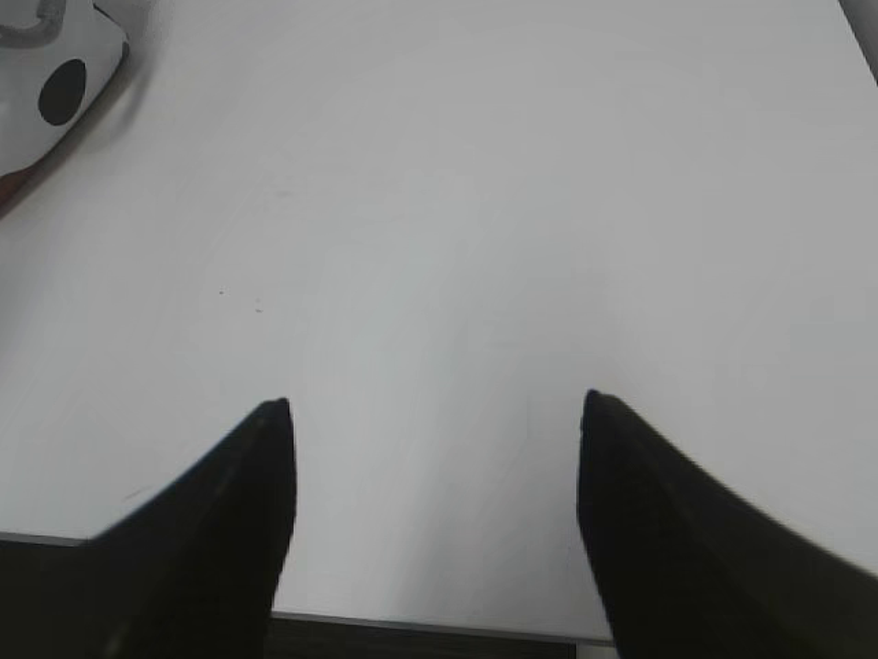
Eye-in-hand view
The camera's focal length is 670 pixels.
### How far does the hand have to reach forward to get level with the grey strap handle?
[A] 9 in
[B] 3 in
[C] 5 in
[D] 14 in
D

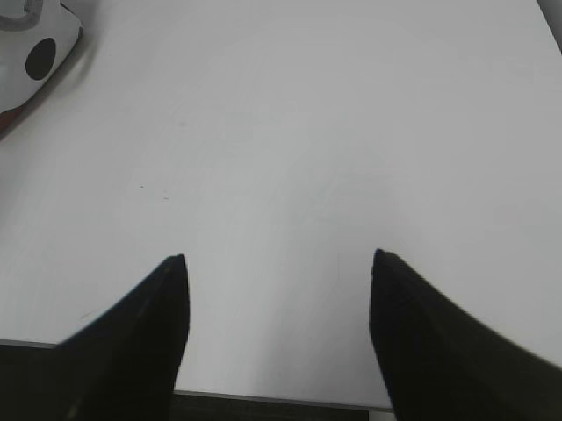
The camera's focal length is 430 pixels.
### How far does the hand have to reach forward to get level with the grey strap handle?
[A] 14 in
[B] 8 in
A

